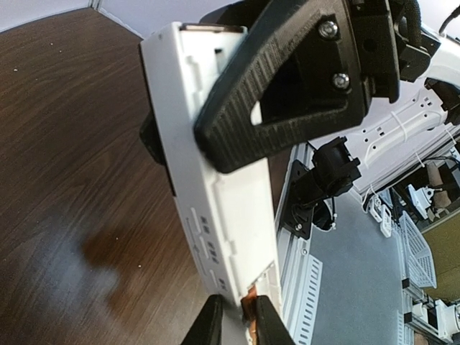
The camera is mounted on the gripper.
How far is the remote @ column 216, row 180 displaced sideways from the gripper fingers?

The off-center distance of the remote @ column 216, row 180 from the gripper centerline is 0.6cm to the left.

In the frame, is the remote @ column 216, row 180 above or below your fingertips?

In the frame, the remote @ column 216, row 180 is above the fingertips.

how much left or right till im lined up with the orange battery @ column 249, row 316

Compared with the fingertips, the orange battery @ column 249, row 316 sits off to the side by 0.4cm to the right.

